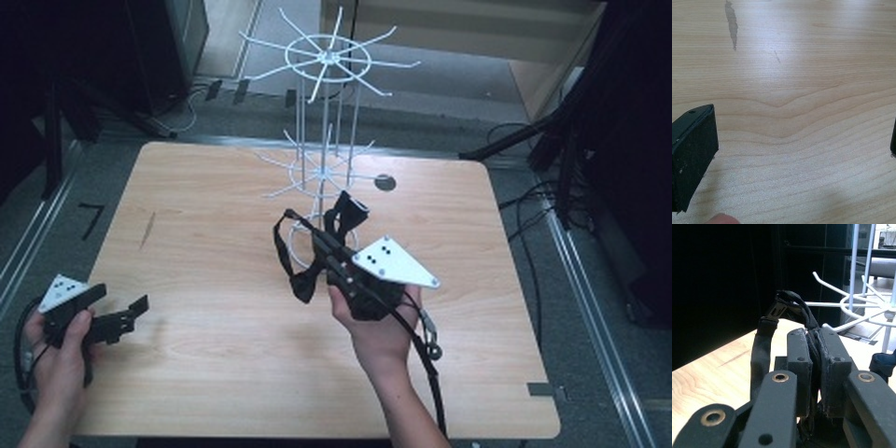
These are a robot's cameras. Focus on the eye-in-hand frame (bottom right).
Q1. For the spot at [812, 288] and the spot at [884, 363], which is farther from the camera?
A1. The spot at [812, 288]

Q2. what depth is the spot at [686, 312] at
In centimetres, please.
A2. 106 centimetres

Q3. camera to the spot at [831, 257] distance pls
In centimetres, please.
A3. 137 centimetres

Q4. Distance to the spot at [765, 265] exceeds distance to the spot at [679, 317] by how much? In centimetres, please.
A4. 40 centimetres

